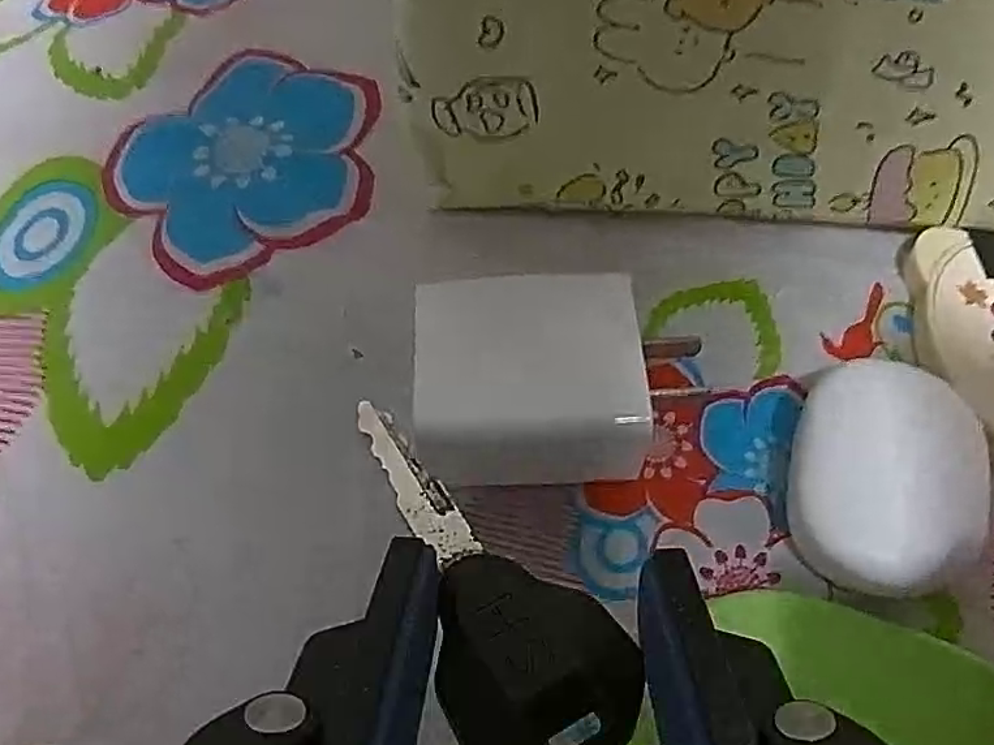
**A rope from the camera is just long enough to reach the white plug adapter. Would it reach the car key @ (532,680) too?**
yes

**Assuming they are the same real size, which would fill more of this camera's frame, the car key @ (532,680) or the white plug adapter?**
the car key

